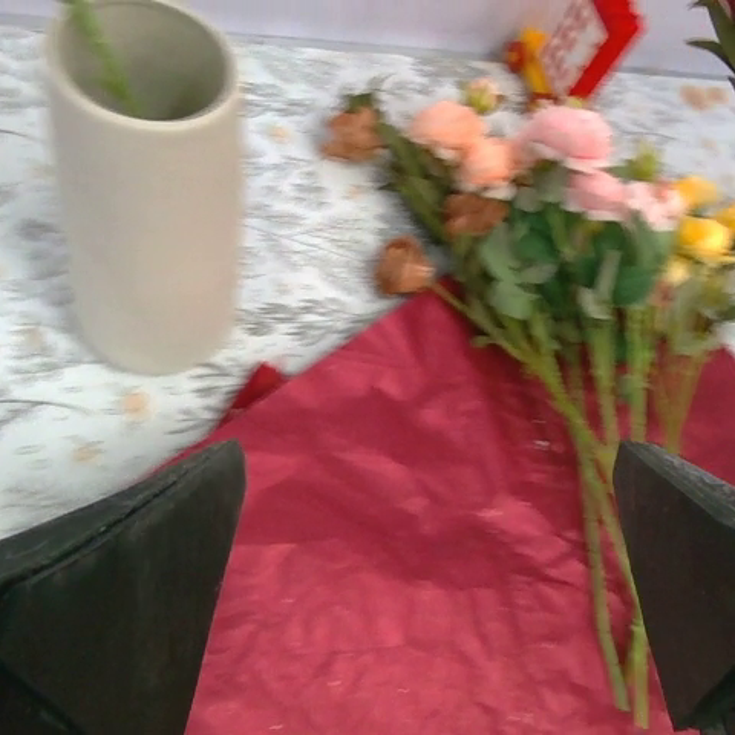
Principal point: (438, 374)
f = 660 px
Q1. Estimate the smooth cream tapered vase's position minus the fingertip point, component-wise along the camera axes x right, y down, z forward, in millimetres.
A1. (-112, -101, 110)

